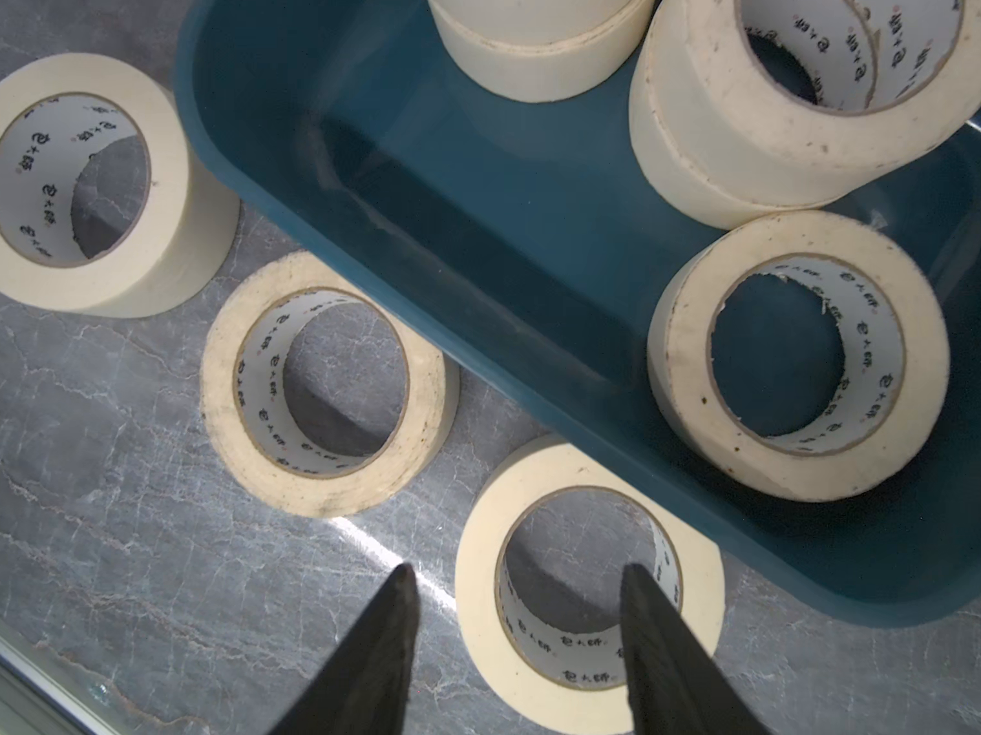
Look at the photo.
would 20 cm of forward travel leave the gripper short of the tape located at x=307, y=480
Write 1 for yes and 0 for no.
0
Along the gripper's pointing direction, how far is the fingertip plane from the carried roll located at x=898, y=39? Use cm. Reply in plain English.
Along where the gripper points, the separation between its tips and the carried roll located at x=898, y=39 is 14.8 cm.
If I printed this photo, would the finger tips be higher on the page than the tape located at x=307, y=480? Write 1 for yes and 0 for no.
0.
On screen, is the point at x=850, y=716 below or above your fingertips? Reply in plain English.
In the shot, the point at x=850, y=716 is below the fingertips.
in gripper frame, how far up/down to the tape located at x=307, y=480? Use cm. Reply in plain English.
The TCP, moving up or down in the gripper's frame to center on the tape located at x=307, y=480, needs to go 5.2 cm down.
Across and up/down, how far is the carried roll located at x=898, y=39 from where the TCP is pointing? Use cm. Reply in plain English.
The planar move that aligns the end effector with the carried roll located at x=898, y=39 is 15.4 cm right and 11.1 cm up.
